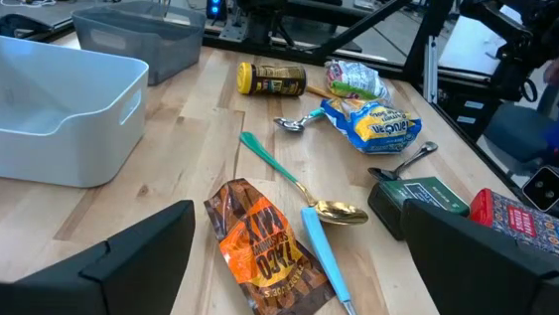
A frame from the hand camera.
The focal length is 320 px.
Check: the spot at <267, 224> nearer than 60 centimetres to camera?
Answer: Yes
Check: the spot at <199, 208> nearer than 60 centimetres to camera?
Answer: Yes
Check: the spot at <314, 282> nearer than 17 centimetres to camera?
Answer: No
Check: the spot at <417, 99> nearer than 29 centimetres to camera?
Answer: No
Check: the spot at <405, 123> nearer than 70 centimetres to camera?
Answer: Yes
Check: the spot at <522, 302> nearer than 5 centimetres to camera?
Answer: No
